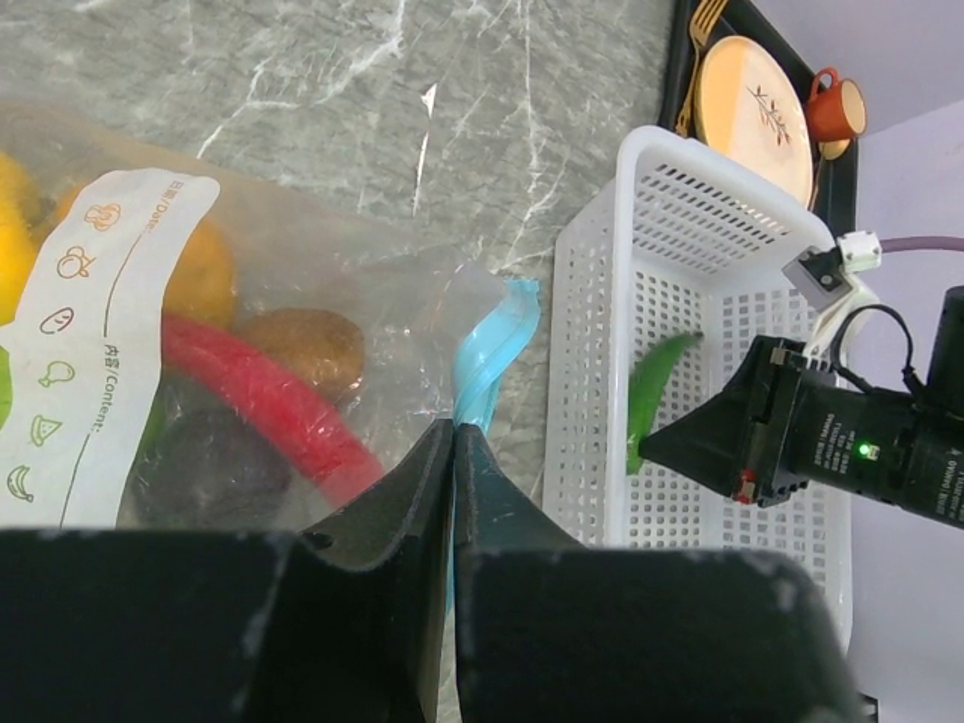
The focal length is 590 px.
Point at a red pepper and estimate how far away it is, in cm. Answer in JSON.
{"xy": [279, 405], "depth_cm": 25.8}
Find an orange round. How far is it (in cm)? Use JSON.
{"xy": [199, 294], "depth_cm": 28.1}
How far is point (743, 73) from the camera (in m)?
0.61
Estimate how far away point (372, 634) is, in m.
0.05
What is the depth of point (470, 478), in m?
0.10
